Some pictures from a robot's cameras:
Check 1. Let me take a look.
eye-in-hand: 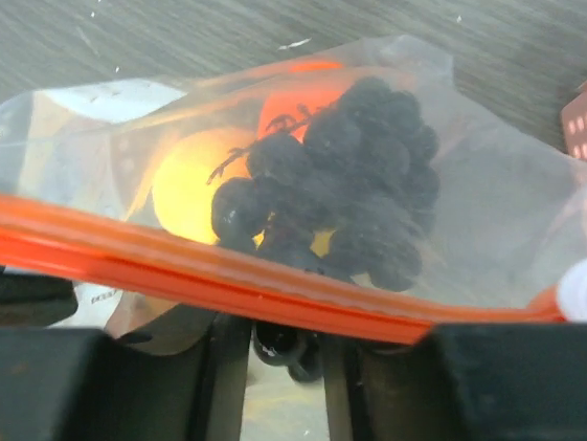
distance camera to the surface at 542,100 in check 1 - 25cm.
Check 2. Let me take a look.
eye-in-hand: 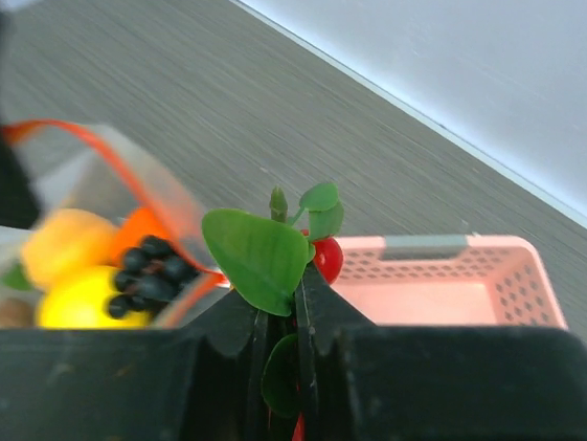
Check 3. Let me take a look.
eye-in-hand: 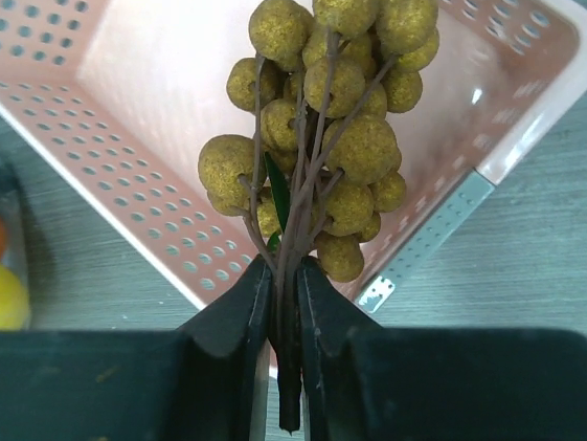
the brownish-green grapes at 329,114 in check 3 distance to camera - 14cm.
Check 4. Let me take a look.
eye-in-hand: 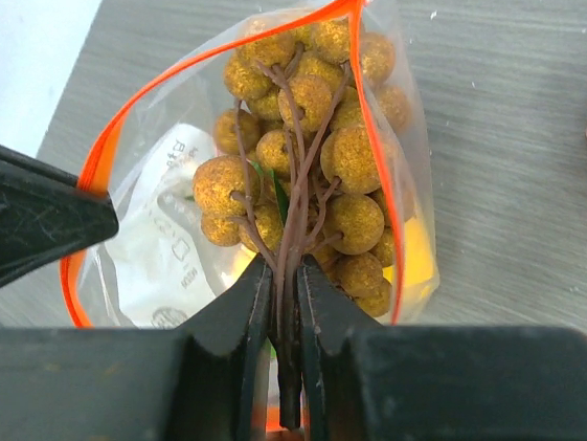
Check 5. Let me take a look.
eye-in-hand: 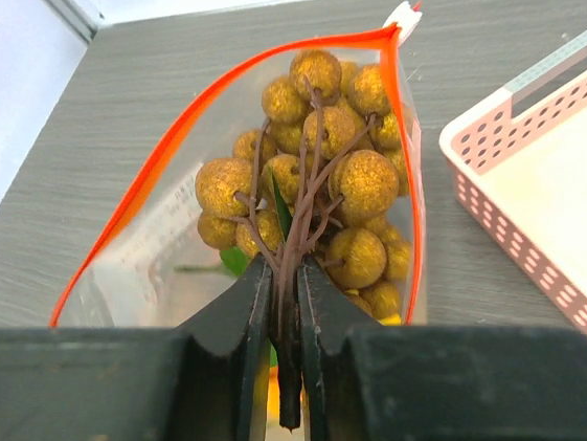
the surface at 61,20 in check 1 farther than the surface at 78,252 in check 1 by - 29cm.
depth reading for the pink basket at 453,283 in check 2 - 44cm.
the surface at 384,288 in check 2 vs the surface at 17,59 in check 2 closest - The surface at 384,288 in check 2.
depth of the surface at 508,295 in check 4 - 29cm.
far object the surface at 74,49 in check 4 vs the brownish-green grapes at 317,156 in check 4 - The surface at 74,49 in check 4.
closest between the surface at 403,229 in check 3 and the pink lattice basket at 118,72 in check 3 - The surface at 403,229 in check 3.
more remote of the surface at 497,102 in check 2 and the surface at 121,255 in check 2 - The surface at 497,102 in check 2.
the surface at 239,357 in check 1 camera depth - 10cm.
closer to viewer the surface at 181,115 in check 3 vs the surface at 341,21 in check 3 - The surface at 341,21 in check 3.
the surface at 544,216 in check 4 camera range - 29cm.
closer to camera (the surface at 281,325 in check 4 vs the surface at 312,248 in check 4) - The surface at 281,325 in check 4.
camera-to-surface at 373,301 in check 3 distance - 19cm.
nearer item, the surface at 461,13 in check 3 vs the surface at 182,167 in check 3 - The surface at 461,13 in check 3.
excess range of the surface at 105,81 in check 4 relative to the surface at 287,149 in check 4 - 38cm.
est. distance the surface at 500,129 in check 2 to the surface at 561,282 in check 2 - 20cm.
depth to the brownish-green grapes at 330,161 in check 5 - 14cm.
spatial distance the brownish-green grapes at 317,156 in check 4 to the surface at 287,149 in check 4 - 1cm.
